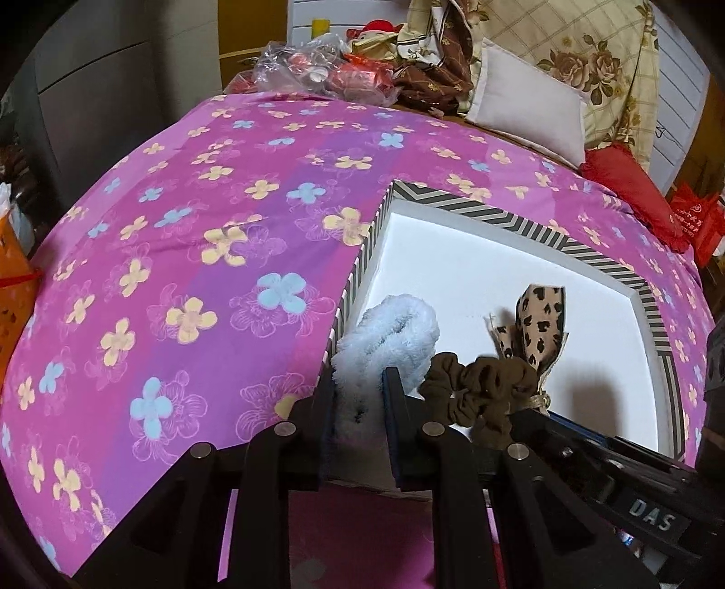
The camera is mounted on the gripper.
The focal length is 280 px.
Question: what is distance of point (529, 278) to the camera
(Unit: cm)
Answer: Close to 21.9 centimetres.

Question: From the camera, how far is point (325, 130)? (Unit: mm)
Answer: Approximately 378 millimetres.

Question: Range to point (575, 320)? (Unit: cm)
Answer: Estimated at 19.8 centimetres.

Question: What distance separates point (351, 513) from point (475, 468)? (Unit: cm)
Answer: The distance is about 9.2 centimetres.

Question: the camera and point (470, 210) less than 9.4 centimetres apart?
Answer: no

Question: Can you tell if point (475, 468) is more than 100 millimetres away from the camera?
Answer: no

